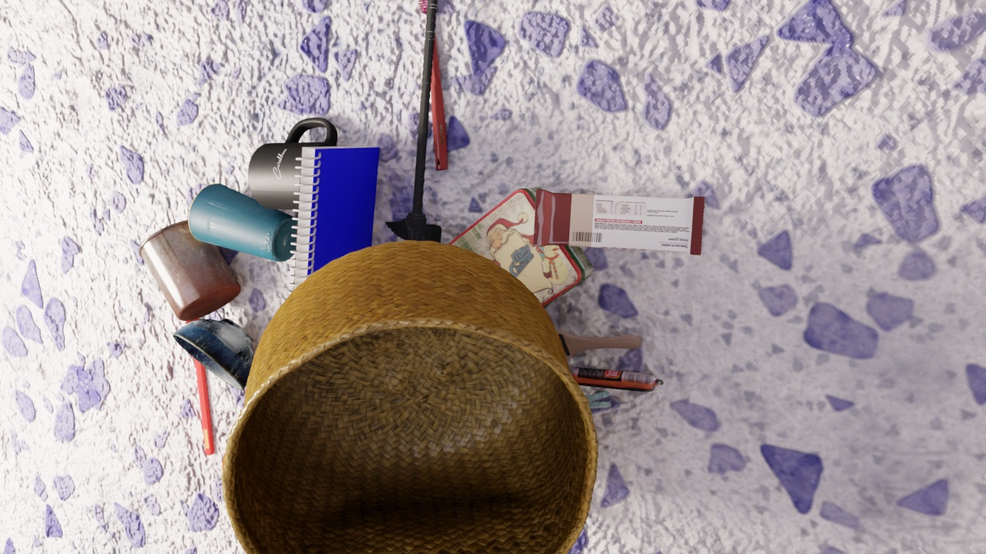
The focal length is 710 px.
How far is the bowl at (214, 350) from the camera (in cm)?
92.6
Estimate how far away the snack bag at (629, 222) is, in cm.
67.1
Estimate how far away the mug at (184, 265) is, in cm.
93.6
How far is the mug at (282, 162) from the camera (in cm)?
82.8
